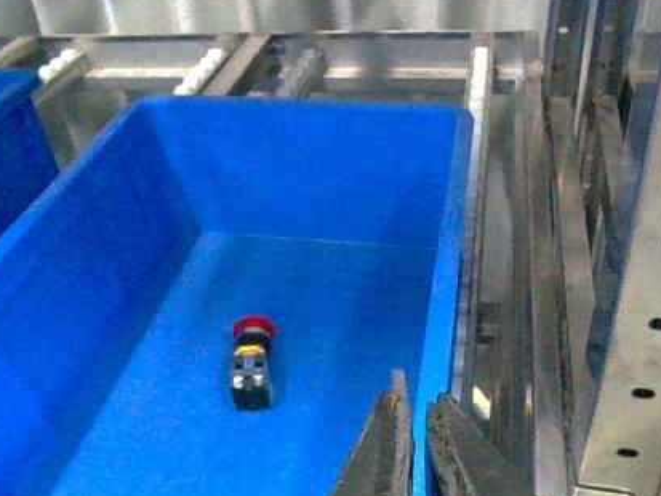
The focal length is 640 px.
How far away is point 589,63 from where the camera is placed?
88.3 cm

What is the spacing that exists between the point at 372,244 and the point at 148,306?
247 mm

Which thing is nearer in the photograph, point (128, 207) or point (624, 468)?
point (624, 468)

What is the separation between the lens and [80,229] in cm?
56.9

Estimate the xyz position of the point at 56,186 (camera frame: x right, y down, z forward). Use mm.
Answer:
(-229, -51, 548)

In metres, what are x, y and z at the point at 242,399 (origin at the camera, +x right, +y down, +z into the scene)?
(-0.073, 0.127, 0.534)

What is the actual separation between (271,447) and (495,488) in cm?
46.0

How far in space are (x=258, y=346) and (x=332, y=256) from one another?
0.179 metres

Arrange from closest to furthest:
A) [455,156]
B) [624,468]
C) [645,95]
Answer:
[645,95] < [624,468] < [455,156]

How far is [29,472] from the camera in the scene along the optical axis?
494 millimetres

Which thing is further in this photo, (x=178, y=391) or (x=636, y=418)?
(x=178, y=391)

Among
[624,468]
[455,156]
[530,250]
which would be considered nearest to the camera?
[624,468]

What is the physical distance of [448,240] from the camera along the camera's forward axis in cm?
36.4

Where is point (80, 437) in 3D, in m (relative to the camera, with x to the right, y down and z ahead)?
(-0.204, 0.155, 0.524)

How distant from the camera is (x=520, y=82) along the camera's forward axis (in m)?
0.965

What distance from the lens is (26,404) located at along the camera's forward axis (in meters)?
0.496

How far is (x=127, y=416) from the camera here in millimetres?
542

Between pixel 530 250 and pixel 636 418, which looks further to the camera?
pixel 530 250

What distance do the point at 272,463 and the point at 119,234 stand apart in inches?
10.81

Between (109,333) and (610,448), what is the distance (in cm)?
44.5

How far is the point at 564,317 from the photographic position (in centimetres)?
58.8

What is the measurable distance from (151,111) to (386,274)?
0.299m

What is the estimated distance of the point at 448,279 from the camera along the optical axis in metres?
0.334
